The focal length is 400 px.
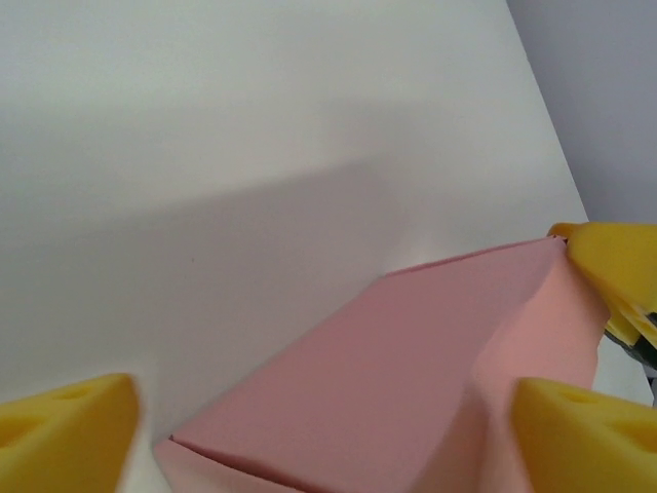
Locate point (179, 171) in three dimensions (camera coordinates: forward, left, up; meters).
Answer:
(0.176, 0.064, 0.033)

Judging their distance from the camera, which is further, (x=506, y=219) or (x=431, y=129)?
(x=506, y=219)

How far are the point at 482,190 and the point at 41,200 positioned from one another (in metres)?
0.343

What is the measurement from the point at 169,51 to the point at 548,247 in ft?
0.628

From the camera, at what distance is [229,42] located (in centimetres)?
21.4

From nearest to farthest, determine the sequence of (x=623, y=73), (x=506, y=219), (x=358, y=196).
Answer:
(x=358, y=196), (x=506, y=219), (x=623, y=73)

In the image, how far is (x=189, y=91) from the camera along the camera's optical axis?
0.622 feet

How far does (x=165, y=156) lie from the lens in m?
0.174

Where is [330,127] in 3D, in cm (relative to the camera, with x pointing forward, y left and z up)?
(25.2, -0.3, 7.4)

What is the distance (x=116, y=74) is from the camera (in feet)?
0.551

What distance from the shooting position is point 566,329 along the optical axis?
0.484 ft

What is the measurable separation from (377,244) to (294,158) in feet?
0.246

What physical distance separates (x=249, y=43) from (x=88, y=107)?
0.103 meters

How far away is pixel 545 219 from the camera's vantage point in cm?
46.6

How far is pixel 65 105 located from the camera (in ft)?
0.497

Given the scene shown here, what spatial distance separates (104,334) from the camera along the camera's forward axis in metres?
0.141

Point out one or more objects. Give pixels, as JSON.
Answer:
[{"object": "paper box", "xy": [411, 381]}]

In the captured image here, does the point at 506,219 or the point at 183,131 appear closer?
the point at 183,131
